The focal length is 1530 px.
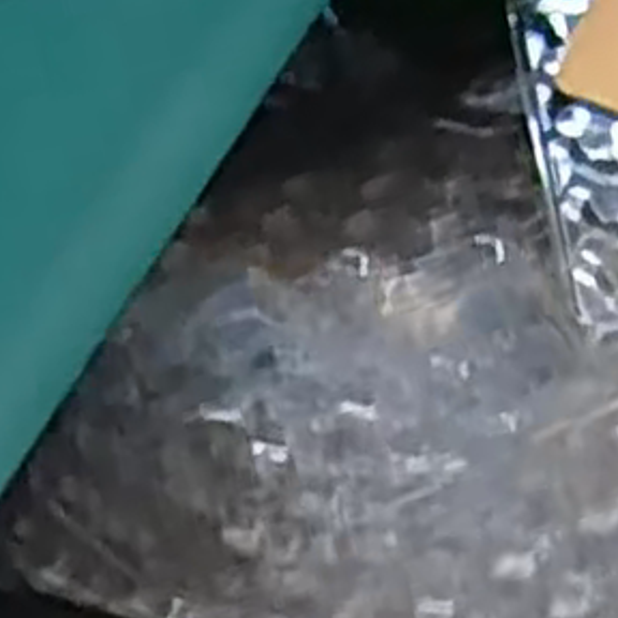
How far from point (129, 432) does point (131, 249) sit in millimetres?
129

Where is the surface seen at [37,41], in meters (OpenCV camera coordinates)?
(-0.064, -0.063, 0.358)

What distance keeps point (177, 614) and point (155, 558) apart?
47mm

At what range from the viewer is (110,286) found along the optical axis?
338mm

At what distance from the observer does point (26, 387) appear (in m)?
0.327

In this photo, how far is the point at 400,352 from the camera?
1.562ft

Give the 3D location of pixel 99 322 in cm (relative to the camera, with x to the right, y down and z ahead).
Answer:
(-4.6, 0.3, 33.6)

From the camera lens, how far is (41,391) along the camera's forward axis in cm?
32.8

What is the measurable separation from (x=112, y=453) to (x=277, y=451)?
0.050m

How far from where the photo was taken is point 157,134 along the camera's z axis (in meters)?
0.354

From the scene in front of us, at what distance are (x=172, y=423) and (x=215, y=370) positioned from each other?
0.024 metres

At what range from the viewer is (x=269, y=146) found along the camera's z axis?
535mm

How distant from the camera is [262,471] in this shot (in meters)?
0.464

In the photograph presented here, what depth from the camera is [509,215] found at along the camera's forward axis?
1.682ft

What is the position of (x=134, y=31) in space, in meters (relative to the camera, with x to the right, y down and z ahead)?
(-0.042, -0.066, 0.363)

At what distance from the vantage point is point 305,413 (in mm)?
455
